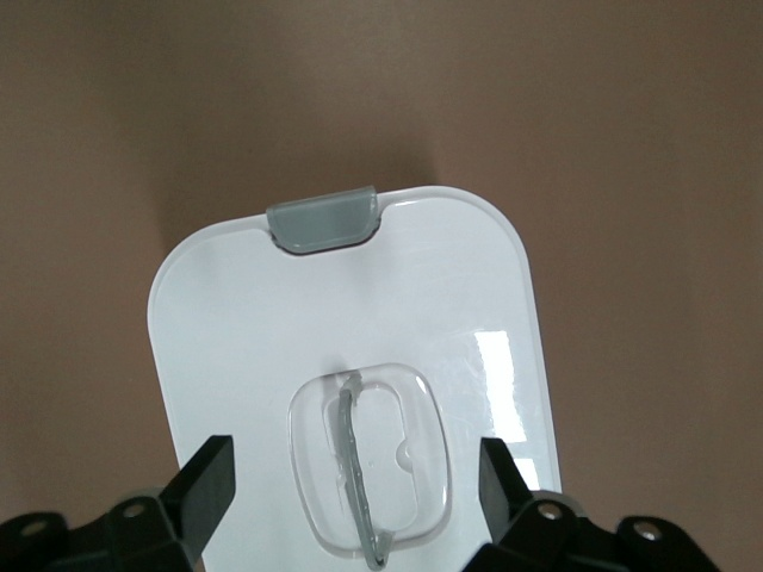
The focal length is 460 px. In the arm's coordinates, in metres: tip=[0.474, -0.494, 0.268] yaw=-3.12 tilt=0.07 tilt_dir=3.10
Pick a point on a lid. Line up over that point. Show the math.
Lid: at (355, 360)
Where the gripper would land: (354, 374)
Gap right in the image ≈ 0.001 m
Gap up in the image ≈ 0.009 m
Image right, in the arm's axes = (cos(yaw), sin(yaw)) = (cos(-3.12), sin(-3.12)) = (-1.000, -0.022)
Image up, in the arm's axes = (-sin(yaw), cos(yaw)) = (0.022, -1.000)
Move = gap right · image right + gap up · image up = 0.001 · (-1.000, -0.022) + 0.009 · (0.022, -1.000) = (-0.001, -0.009) m
New position = tip + move = (0.474, -0.494) + (-0.001, -0.009) = (0.473, -0.503) m
Distance to move = √((-0.001)² + (-0.009)²) = 0.009 m
Lined up before moving (within 0.02 m)? 0.009 < 0.02, so yes
